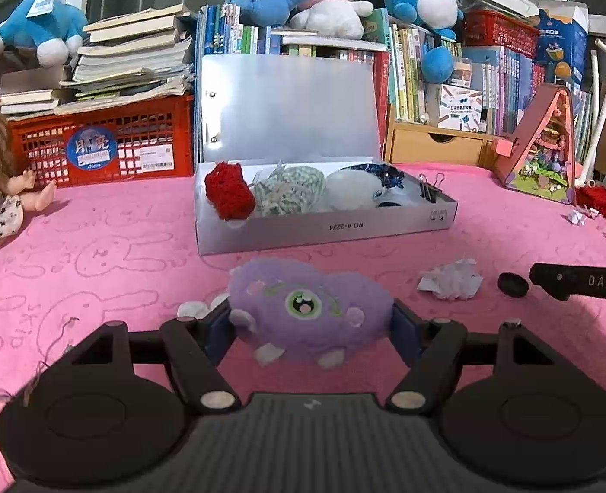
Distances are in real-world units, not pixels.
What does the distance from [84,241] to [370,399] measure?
355mm

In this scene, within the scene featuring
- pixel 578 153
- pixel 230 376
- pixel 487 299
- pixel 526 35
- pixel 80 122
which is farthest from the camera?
pixel 578 153

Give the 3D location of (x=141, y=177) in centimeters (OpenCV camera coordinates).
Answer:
(-28.2, -11.6, 50.2)

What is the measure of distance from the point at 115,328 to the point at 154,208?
343mm

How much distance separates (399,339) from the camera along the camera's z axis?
122mm

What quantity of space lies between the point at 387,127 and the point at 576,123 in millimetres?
602

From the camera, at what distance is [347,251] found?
0.318 m

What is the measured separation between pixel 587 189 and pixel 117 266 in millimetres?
864

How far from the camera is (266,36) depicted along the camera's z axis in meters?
0.478

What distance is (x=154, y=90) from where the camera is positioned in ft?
1.225

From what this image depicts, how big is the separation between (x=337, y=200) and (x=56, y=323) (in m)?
0.343

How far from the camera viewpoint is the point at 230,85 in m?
0.469

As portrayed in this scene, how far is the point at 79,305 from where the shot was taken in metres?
0.216

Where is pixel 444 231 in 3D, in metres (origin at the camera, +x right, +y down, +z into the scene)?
(0.173, -0.017, 0.368)

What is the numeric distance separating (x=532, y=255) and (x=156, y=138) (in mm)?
586

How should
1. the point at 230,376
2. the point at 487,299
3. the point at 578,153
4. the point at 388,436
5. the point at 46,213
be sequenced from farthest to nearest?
the point at 578,153, the point at 46,213, the point at 487,299, the point at 230,376, the point at 388,436

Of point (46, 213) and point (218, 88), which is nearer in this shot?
point (46, 213)

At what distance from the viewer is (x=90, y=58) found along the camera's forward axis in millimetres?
388

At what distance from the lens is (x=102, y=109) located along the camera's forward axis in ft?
1.409

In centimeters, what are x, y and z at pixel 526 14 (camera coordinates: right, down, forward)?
(70.9, -72.8, 63.8)

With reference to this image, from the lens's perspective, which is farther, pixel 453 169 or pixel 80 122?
pixel 453 169

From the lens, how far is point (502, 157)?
605 millimetres
